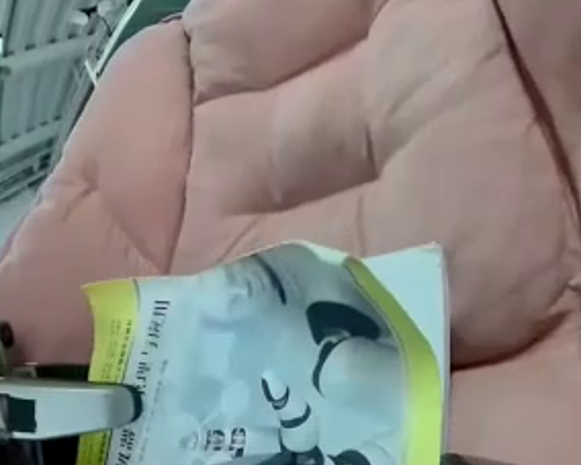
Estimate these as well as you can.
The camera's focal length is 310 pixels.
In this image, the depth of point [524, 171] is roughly 13.0 cm.
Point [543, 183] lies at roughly 12.4 cm from the camera.
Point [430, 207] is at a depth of 16.7 cm.
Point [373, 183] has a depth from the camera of 23.0 cm.
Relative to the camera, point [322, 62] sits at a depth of 30.3 cm.
